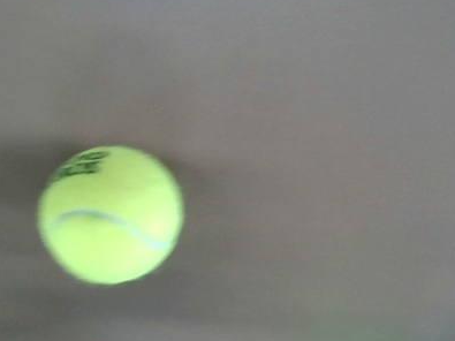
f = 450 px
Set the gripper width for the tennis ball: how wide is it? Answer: 68 millimeters
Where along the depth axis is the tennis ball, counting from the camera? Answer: 192 millimeters
